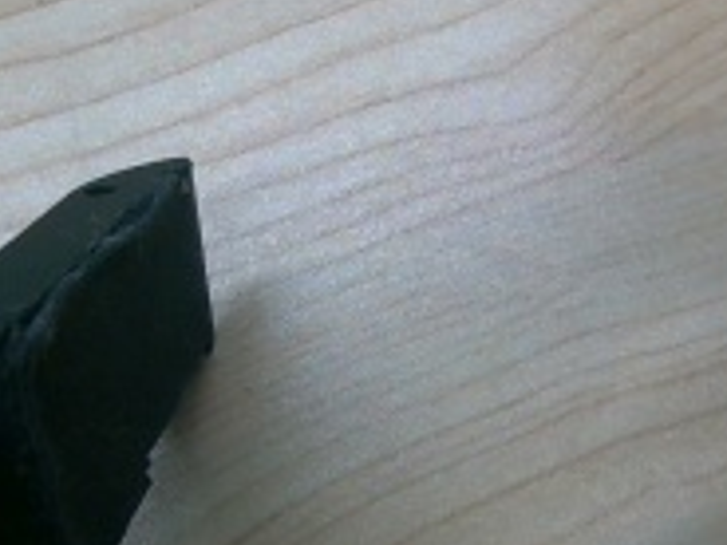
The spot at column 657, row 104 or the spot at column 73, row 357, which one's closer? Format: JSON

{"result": "spot at column 73, row 357"}

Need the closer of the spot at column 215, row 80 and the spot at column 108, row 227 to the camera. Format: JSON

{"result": "spot at column 108, row 227"}

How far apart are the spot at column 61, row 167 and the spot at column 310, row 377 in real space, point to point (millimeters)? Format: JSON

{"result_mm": 44}

